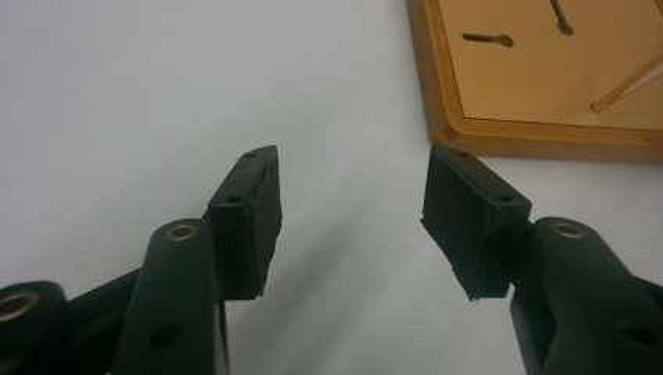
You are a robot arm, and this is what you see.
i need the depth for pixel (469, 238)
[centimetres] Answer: 8.5 centimetres.
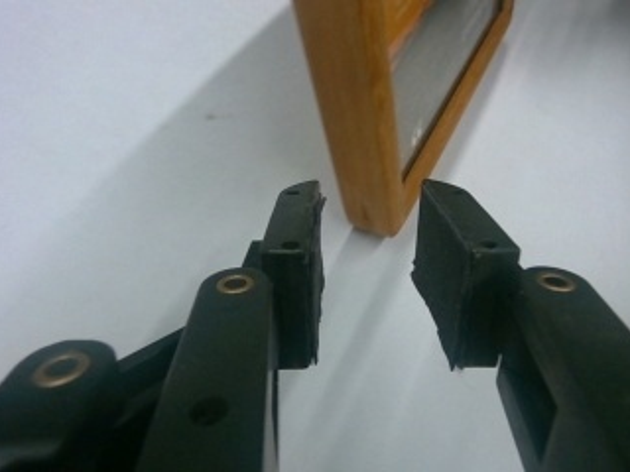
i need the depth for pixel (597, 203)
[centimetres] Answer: 20.5 centimetres.
